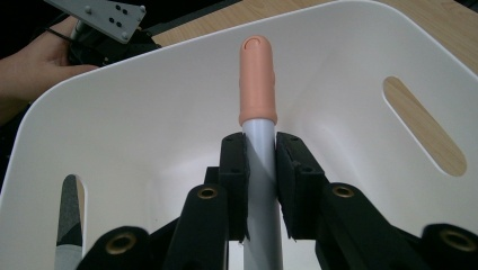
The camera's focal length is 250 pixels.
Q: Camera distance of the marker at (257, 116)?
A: About 4 inches.
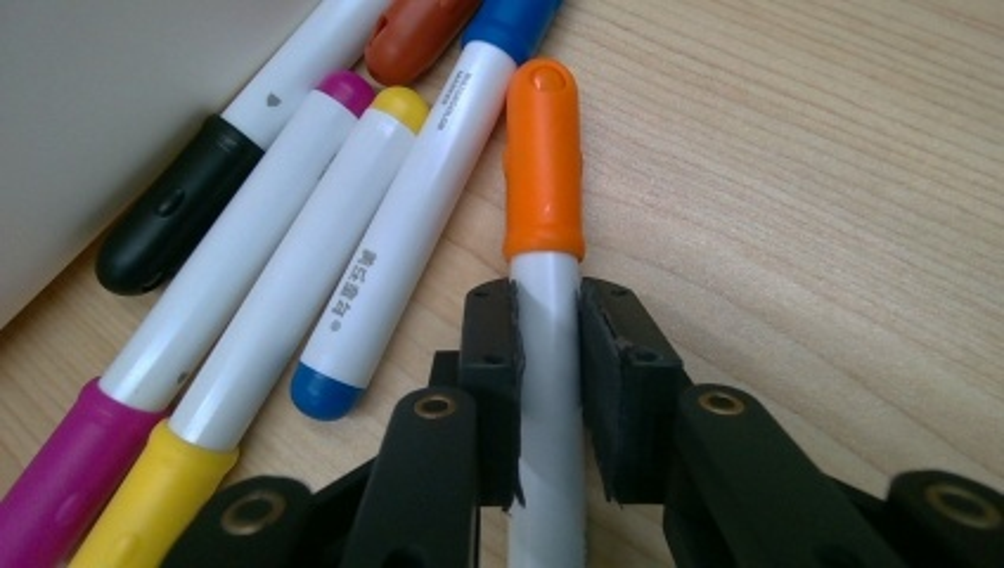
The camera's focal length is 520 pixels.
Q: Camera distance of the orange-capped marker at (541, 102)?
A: About 4 inches.
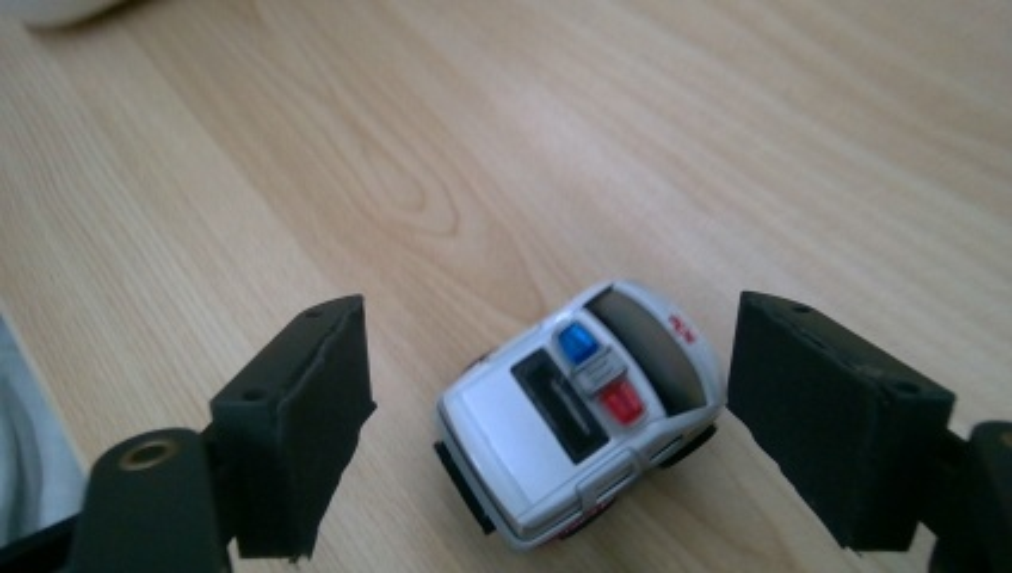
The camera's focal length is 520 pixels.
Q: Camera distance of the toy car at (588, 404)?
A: About 4 inches.
